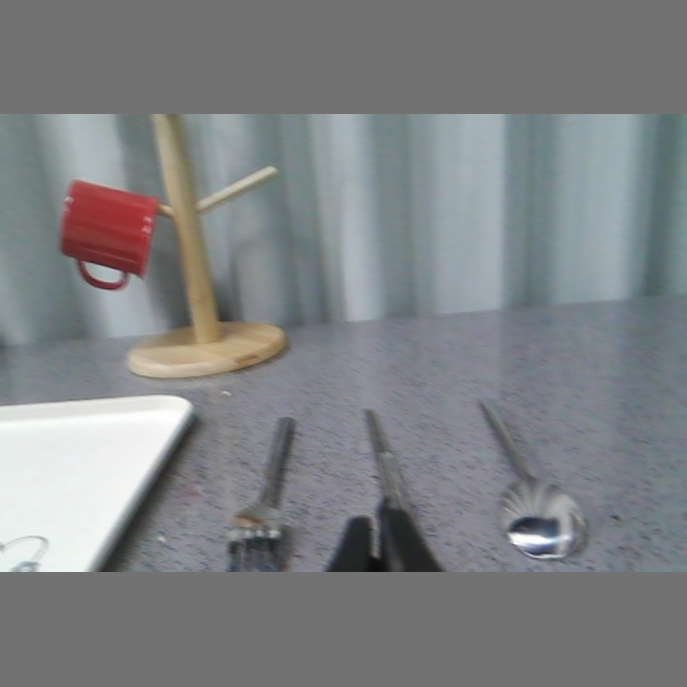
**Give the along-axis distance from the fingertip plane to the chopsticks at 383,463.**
22.3 cm

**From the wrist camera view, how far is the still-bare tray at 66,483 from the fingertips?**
30.6 cm

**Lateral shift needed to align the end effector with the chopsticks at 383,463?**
0.5 cm right

